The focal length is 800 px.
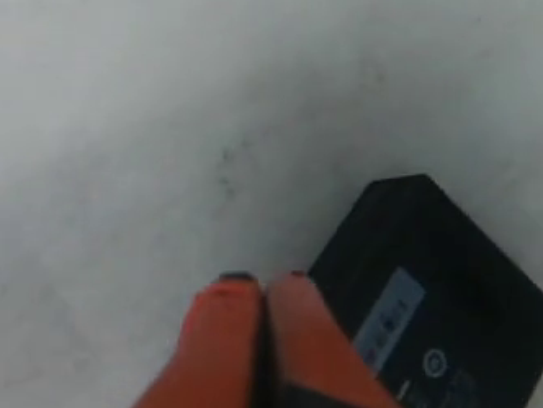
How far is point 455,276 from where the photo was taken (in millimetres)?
181

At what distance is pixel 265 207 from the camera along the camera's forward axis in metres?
0.19

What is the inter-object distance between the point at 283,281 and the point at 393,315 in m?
0.06

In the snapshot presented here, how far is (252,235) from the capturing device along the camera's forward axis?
0.605 ft

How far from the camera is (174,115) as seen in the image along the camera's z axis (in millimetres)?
178

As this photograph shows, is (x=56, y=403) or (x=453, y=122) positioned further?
(x=453, y=122)

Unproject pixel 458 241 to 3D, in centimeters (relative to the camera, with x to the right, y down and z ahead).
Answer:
(4.1, 0.8, 18.2)

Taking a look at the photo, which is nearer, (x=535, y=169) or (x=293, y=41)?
(x=293, y=41)

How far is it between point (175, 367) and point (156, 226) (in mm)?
87

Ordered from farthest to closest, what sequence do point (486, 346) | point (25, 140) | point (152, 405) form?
point (486, 346), point (25, 140), point (152, 405)

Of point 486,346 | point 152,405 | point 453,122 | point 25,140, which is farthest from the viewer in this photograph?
point 453,122

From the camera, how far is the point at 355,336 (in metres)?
0.17

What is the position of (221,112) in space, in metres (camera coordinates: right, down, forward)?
(-0.011, -0.021, 0.183)

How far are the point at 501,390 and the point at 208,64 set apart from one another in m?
0.10

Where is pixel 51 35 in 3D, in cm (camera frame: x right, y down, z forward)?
(-4.6, -3.5, 16.6)

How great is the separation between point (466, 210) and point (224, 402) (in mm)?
142

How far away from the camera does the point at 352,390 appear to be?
8.7cm

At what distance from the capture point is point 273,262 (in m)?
0.19

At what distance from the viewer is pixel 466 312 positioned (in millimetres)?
181

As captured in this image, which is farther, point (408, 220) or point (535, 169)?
point (535, 169)

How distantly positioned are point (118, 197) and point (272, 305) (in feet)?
0.24

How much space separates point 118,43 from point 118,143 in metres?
0.02

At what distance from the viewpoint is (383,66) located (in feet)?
0.67
